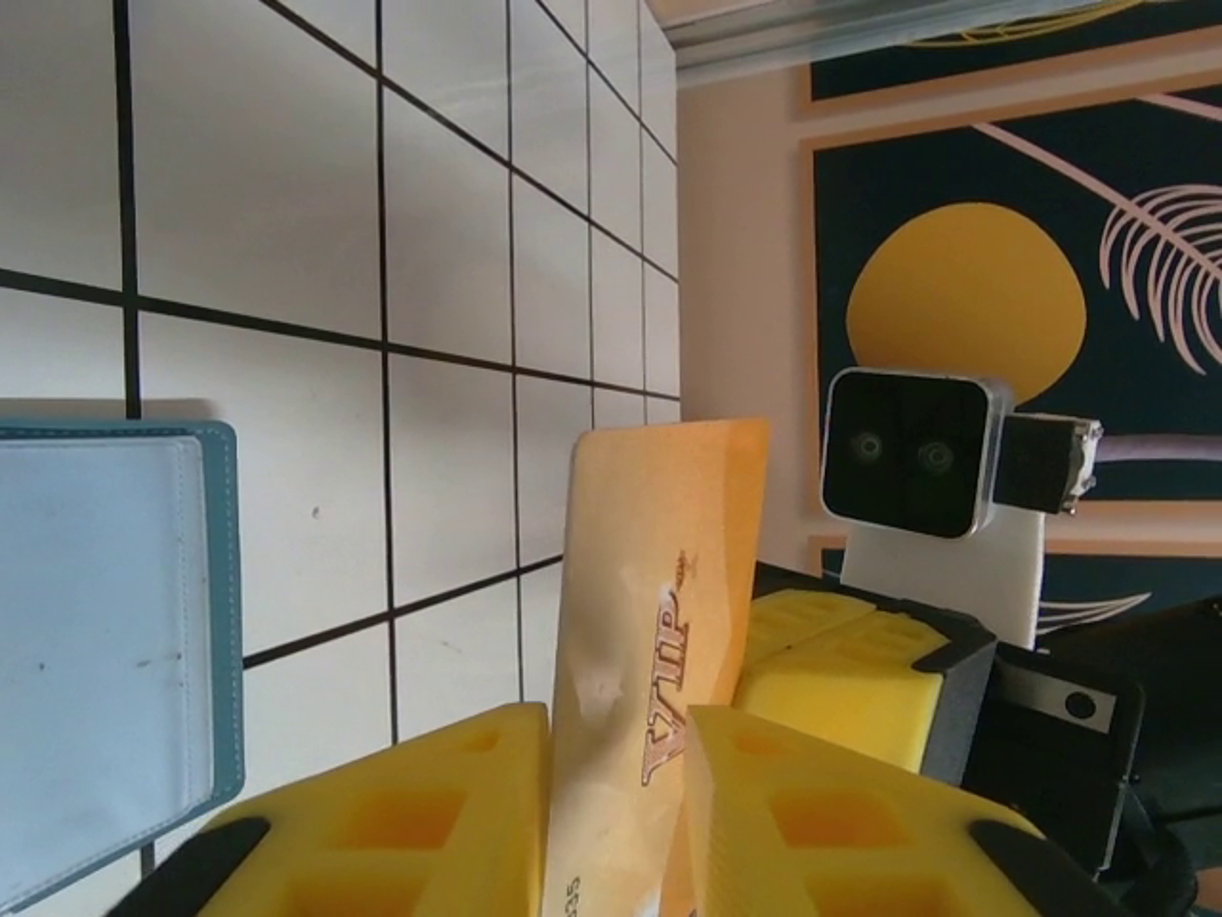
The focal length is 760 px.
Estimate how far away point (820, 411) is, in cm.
65.6
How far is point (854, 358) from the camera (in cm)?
64.7
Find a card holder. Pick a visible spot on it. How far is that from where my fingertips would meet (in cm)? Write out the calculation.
Where the fingertips would meet: pixel (618, 738), depth ≈ 9.4 cm
Card holder: pixel (121, 597), depth ≈ 17.7 cm
Ahead = object depth − fingertip depth = 17.7 − 9.4 = 8.3 cm
Right of the fingertips ≈ -11.7 cm
Down from the fingertips ≈ -0.2 cm
Distance = √(ahead² + right² + down²) = √(8.3² + (-11.7)² + (-0.2)²) = 14.3 cm
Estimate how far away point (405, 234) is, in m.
0.292
